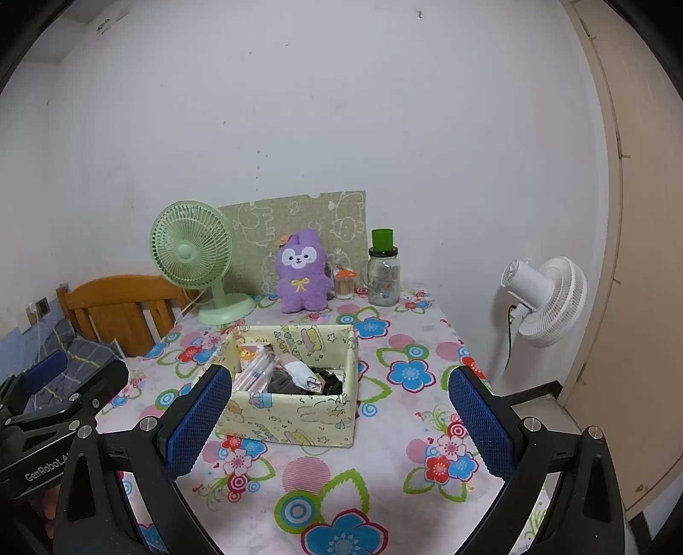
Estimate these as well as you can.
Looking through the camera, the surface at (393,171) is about 66.2 cm away.
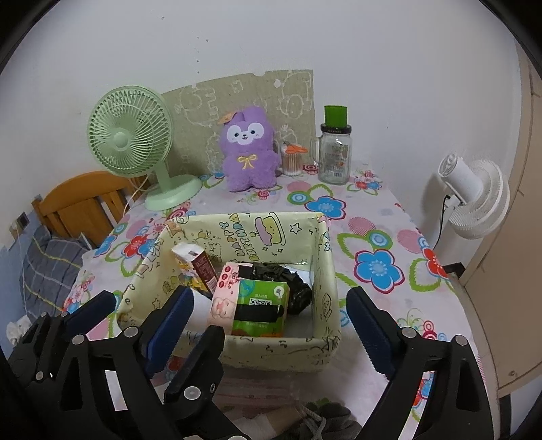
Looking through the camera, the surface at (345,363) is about 18.5 cm away.
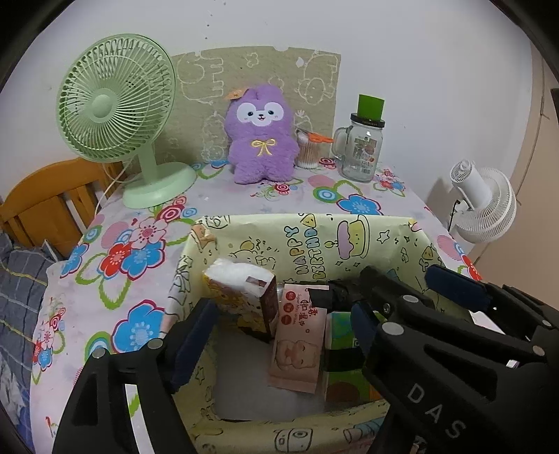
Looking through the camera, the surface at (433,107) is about 42.8 cm away.
